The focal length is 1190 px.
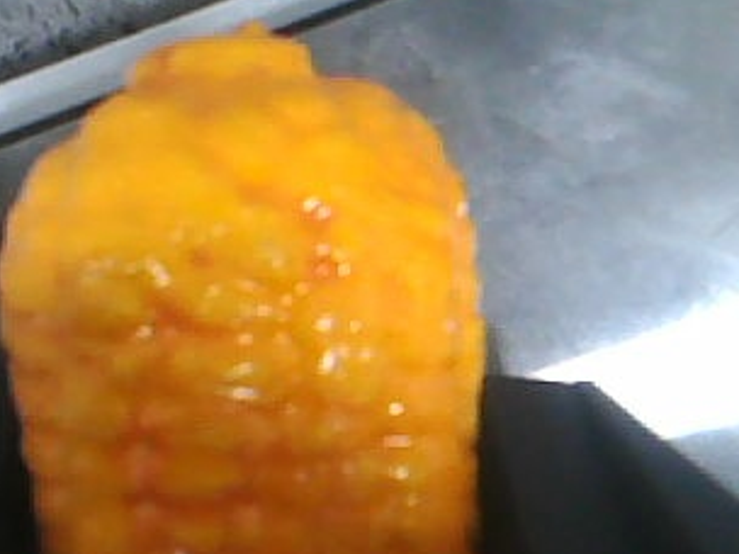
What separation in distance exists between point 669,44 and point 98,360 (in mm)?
88

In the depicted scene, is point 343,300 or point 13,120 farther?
point 13,120

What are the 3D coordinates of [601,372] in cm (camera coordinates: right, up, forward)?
(2.7, -1.1, 14.7)

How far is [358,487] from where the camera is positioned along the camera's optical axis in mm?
96

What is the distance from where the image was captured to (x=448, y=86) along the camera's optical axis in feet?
0.467

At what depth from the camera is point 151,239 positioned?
0.092 meters

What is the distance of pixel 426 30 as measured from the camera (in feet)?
0.465

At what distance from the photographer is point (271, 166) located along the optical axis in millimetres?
95

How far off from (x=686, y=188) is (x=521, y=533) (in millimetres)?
69

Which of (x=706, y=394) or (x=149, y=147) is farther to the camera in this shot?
(x=706, y=394)

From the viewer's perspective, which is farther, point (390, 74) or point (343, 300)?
point (390, 74)

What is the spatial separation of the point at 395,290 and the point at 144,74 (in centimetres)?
3.1

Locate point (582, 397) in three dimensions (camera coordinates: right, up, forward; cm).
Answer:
(1.9, -1.1, 11.2)

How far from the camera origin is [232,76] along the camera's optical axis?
0.343ft

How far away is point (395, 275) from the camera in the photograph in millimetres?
98

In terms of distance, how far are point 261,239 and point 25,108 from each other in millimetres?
53

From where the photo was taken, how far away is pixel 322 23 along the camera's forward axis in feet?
0.457

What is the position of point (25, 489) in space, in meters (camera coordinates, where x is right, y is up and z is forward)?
(-0.029, -0.018, 0.101)

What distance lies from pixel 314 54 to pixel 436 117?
0.016m

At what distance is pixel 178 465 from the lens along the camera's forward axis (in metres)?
0.093

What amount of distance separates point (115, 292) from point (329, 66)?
0.183 feet
